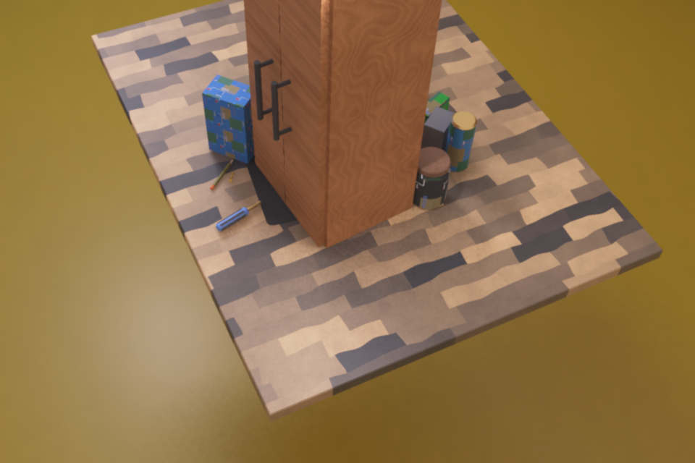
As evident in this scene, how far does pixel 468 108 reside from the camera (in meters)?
1.993

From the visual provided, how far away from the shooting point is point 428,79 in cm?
152.8

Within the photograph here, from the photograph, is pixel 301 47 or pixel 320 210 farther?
pixel 320 210

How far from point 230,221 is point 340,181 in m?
0.275

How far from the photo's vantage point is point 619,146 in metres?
3.161

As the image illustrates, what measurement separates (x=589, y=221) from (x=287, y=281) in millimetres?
631

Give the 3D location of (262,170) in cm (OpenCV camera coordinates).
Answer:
(-17.7, -12.7, 184.0)

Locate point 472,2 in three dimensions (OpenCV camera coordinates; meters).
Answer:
(0.514, -0.944, 3.640)

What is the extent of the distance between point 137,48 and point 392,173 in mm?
775

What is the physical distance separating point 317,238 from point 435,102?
1.384ft

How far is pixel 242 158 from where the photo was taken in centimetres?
185.6

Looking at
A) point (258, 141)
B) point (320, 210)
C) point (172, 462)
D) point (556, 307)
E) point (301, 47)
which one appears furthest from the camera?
point (556, 307)

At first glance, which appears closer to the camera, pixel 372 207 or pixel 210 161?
pixel 372 207

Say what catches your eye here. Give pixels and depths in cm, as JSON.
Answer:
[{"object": "screwdriver", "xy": [234, 217], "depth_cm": 175.3}, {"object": "can", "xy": [460, 139], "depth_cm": 179.0}]

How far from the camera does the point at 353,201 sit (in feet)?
5.476

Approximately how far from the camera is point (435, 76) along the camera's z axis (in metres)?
2.054

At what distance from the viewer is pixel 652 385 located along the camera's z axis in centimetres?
257.0

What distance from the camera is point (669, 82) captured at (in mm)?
3381
